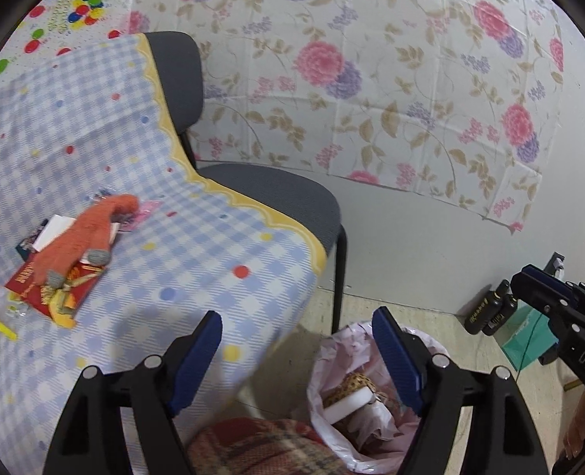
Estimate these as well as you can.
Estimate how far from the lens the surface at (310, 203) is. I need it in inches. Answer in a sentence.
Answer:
From the lens, the surface at (310, 203) is about 13.0 in away.
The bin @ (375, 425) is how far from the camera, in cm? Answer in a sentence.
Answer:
The estimated depth of the bin @ (375, 425) from the camera is 29.5 cm.
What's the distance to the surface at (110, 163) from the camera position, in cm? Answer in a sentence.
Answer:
The surface at (110, 163) appears at a camera distance of 32.7 cm.
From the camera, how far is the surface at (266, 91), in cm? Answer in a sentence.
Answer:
The z-distance from the camera to the surface at (266, 91) is 49.3 cm.
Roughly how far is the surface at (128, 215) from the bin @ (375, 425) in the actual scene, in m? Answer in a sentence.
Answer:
distance from the surface at (128, 215) to the bin @ (375, 425) is roughly 0.510 m
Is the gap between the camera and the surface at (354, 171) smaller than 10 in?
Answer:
No
